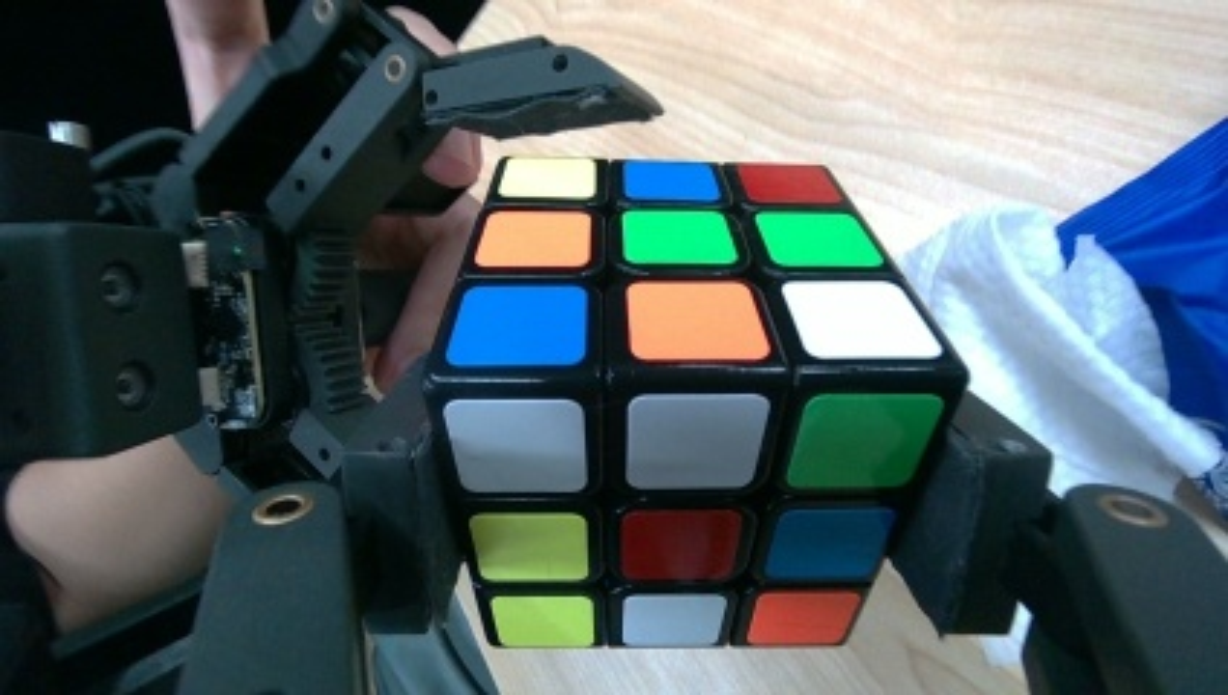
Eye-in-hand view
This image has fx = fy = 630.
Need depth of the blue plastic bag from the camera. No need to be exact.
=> approximately 141 millimeters
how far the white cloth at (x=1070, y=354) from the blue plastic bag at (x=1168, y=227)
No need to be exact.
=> approximately 35 millimeters
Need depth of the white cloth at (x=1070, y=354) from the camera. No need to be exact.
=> approximately 143 millimeters
